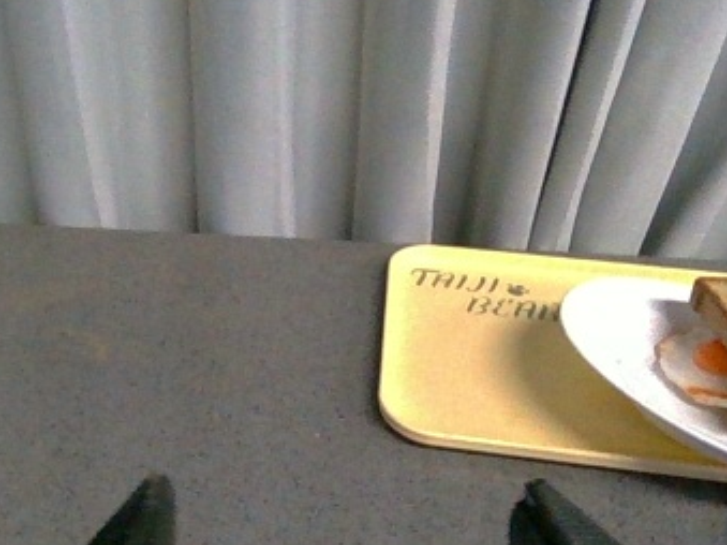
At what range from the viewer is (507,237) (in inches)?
27.59

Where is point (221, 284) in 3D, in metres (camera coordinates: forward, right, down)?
(0.637, -0.107, 0.009)

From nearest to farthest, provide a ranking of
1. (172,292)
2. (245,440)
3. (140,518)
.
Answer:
(140,518) → (245,440) → (172,292)

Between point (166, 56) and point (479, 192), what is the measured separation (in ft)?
0.873

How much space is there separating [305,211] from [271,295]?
0.106 m

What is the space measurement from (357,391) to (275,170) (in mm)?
218

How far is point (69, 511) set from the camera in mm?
413

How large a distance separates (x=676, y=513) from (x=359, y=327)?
23.2 centimetres

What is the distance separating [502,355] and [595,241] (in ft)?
0.595

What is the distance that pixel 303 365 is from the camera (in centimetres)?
54.4

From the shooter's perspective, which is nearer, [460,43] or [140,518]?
[140,518]

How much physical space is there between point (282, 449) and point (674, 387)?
224 millimetres

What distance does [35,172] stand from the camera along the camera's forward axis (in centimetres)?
66.0

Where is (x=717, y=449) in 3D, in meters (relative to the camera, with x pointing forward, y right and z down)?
(0.411, 0.162, 0.082)

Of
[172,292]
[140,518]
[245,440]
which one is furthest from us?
[172,292]

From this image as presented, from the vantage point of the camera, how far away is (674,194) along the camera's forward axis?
2.261ft

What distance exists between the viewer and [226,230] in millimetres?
682

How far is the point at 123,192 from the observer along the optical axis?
68.2cm

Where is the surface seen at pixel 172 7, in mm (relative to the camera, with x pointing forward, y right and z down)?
(618, -138, -191)

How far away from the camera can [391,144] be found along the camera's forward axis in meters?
0.656

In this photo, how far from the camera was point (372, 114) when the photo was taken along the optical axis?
0.651m

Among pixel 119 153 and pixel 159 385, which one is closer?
pixel 159 385

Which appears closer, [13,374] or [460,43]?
[13,374]
